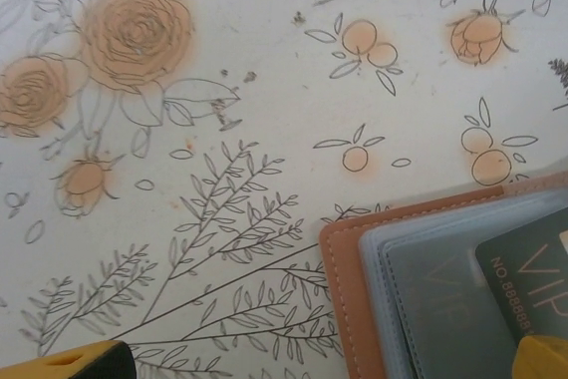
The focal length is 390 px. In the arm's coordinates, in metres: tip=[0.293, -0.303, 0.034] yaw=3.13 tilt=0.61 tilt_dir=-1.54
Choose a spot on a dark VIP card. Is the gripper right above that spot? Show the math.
Dark VIP card: pixel (561, 272)
Spot straight below the gripper: (325, 340)
Error right in the picture ≈ 0.064 m
Error up in the picture ≈ 0.019 m
Picture right, in the arm's axes = (cos(yaw), sin(yaw)) = (cos(3.13), sin(3.13)) = (-1.000, 0.012)
Picture up, in the arm's axes = (-sin(yaw), cos(yaw)) = (-0.012, -1.000)
Move = error right × picture right + error up × picture up = 0.064 × (-1.000, 0.012) + 0.019 × (-0.012, -1.000) = (-0.064, -0.018) m
Goal = tip + move = (0.293, -0.303) + (-0.064, -0.018) = (0.229, -0.321) m
Length of the move = √((-0.064)² + (-0.018)²) = 0.066 m
Lined up (within 0.02 m)? 0.066 ≥ 0.02, so no
